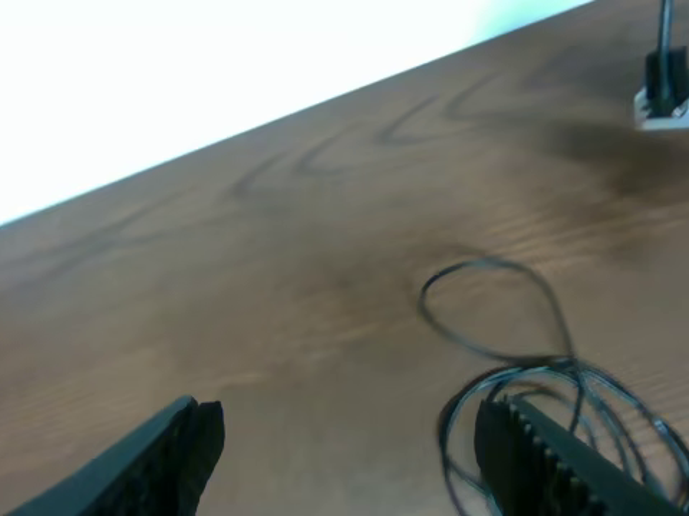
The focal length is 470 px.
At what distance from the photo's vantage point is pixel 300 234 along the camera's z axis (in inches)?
21.94

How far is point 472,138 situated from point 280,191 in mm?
249

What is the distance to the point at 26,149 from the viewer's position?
589mm

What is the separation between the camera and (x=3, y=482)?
487 millimetres

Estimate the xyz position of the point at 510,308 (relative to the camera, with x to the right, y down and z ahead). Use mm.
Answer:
(166, 51, 464)

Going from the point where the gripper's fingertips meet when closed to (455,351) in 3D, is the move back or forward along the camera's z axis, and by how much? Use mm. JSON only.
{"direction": "forward", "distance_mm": 359}

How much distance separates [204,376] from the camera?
0.496 metres

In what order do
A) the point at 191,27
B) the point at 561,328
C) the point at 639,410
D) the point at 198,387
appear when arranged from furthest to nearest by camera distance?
1. the point at 191,27
2. the point at 198,387
3. the point at 561,328
4. the point at 639,410

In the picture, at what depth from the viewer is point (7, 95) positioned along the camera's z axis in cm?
52.8

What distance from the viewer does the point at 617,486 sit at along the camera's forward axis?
62mm

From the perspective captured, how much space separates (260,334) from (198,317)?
80 mm

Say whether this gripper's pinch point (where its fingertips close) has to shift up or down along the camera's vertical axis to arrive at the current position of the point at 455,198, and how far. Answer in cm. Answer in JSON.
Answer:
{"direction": "up", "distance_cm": 10.3}

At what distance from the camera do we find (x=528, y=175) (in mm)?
531

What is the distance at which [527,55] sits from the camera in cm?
62.2

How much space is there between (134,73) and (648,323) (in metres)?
0.613

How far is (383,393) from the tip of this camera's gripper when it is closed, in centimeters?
37.0

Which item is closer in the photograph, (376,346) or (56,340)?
(376,346)

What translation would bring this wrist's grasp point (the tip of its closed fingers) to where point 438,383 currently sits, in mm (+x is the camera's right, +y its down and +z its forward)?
(90, 86, 349)

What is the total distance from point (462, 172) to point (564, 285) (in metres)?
0.176

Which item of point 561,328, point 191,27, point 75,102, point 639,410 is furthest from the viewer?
point 75,102

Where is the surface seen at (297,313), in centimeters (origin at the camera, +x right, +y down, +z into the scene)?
(-5.0, 6.0, 51.0)

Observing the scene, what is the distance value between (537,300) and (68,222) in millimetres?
611

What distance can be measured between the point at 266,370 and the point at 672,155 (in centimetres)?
50.1

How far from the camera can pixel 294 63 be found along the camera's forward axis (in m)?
0.597

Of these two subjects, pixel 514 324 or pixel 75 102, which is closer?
pixel 514 324

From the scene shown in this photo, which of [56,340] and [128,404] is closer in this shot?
[128,404]

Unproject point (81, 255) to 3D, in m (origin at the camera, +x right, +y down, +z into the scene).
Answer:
(-0.345, -0.003, 0.613)
